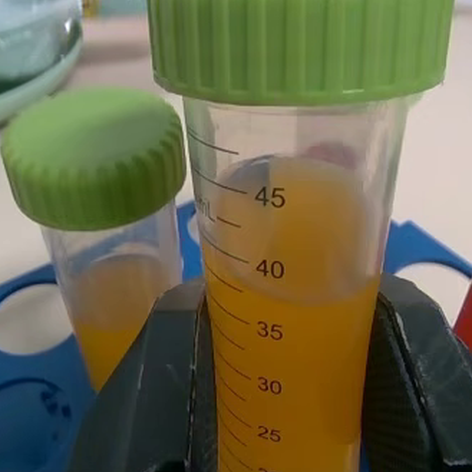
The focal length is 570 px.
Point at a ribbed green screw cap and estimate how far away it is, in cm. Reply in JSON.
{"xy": [293, 29], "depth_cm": 5.4}
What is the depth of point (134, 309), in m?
0.12
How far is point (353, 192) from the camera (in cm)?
6.5
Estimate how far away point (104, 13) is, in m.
0.35
